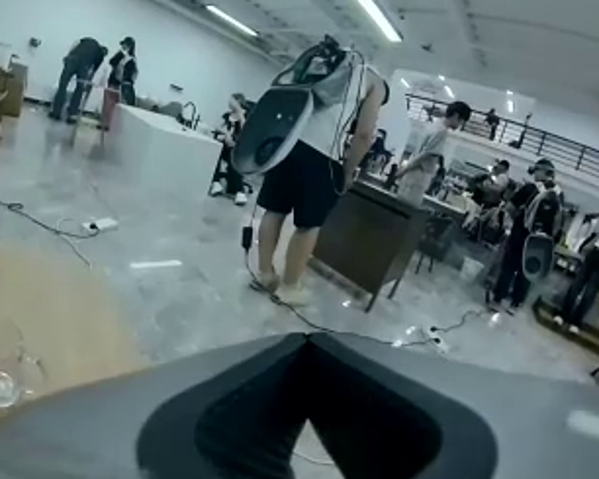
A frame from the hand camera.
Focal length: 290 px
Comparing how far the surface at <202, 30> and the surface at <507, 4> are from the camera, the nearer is the surface at <507, 4>.
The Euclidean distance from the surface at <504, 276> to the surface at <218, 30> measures 4.98 meters.
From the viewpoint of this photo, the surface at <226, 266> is 1.68 meters away.
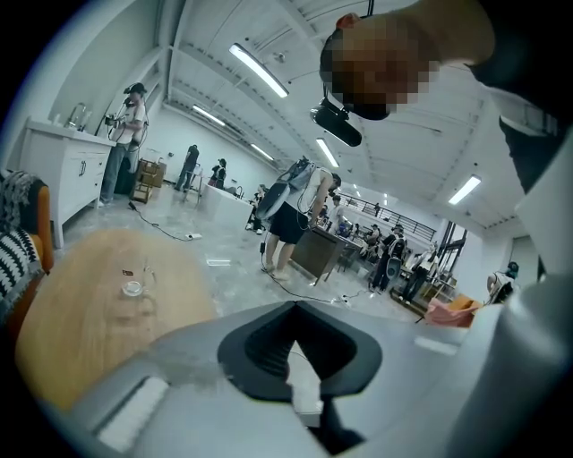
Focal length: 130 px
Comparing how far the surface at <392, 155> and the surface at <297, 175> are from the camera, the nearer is the surface at <297, 175>.
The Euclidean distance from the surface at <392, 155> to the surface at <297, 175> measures 2.32 meters.
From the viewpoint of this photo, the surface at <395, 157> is 2.08 meters away.
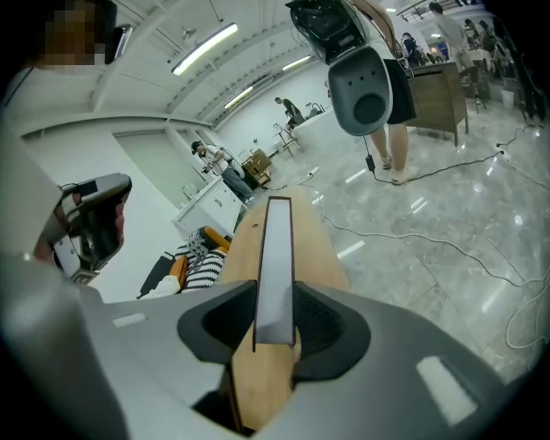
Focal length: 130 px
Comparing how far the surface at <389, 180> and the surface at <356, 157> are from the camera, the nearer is the surface at <389, 180>.
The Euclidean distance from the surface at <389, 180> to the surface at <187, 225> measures 2.01 meters.
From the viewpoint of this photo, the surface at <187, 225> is 1.37 meters away.
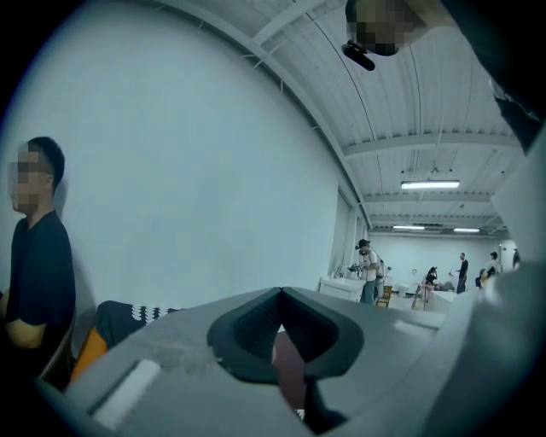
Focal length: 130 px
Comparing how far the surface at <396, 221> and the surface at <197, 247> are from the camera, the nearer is the surface at <197, 247>.
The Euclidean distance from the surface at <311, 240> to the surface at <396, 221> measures 3.95 meters.
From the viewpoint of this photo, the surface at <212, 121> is 0.59 meters away.
